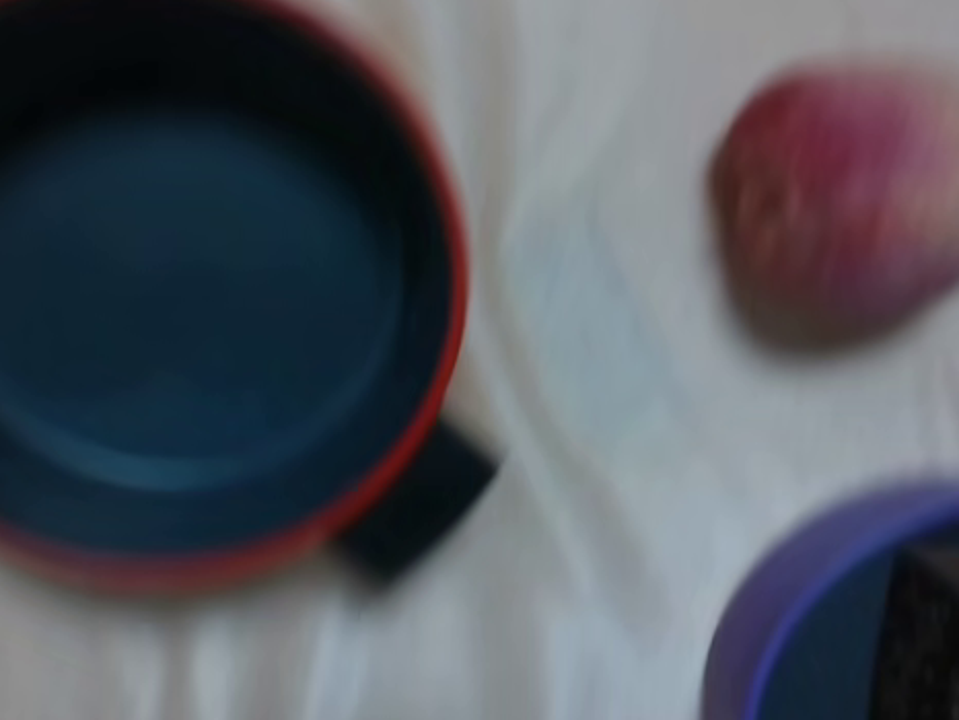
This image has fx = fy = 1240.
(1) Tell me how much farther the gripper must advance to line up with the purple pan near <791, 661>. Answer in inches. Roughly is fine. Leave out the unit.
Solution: 8
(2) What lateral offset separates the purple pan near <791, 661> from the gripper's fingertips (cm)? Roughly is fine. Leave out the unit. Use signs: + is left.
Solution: -12
